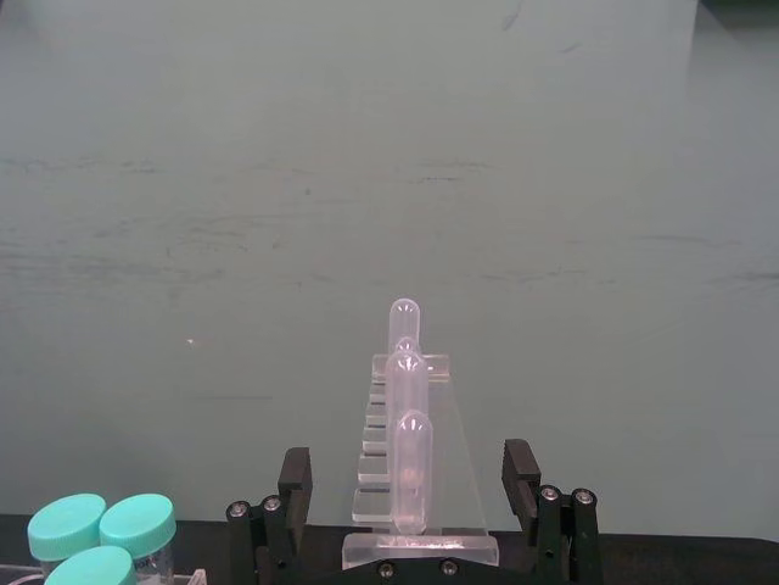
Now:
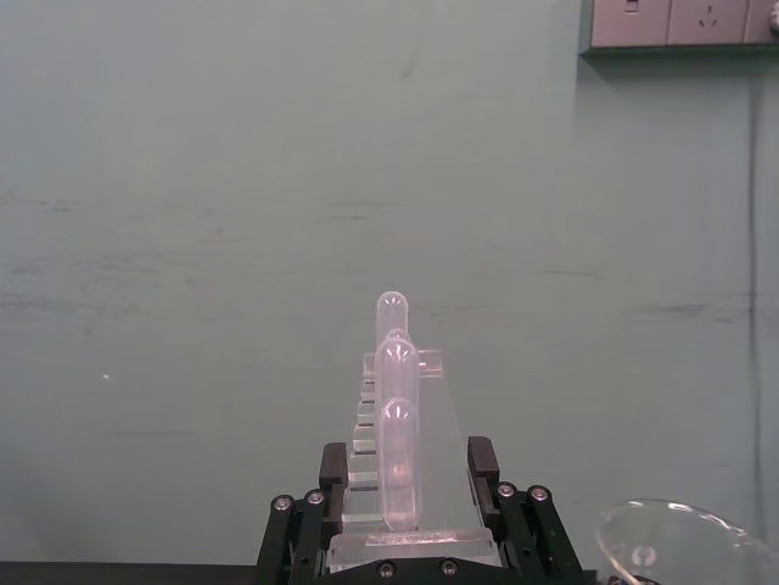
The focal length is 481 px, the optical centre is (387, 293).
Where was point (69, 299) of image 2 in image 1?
[153, 263]
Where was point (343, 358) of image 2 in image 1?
[431, 325]
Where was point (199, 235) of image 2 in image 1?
[286, 198]
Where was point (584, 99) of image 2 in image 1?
[701, 51]
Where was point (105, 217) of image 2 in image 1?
[190, 179]
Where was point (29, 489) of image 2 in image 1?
[114, 449]
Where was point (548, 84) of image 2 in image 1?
[662, 36]
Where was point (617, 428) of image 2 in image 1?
[707, 398]
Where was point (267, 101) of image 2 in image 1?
[361, 55]
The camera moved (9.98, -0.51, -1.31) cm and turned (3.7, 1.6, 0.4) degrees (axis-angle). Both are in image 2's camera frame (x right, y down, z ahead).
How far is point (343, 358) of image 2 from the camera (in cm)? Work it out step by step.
In image 1: (431, 325)
Lens distortion: small
Corrected for the turn = (431, 325) rotated by (-3.7, -1.6, -0.4) degrees = (418, 356)
Shift in x = 418 − 343 = 75 px
Pixels from centre = 418 − 387 = 31 px
Depth = (focal length × move right − pixels from centre × move ahead) / shift = (481 × 9.98 − 31 × (-1.31)) / 75 = (4800.38 − (-40.61)) / 75 = 4840.99 / 75 = 64.5 cm
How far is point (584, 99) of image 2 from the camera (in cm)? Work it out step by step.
In image 1: (701, 51)
Lens distortion: small
Corrected for the turn = (701, 51) rotated by (-3.7, -1.6, -0.4) degrees = (672, 90)
Shift in x = 672 − 584 = 88 px
Pixels from centre = 672 − 387 = 285 px
Depth = (focal length × move right − pixels from centre × move ahead) / shift = (481 × 9.98 − 285 × (-1.31)) / 88 = (4800.38 − (-373.35)) / 88 = 5173.73 / 88 = 58.8 cm
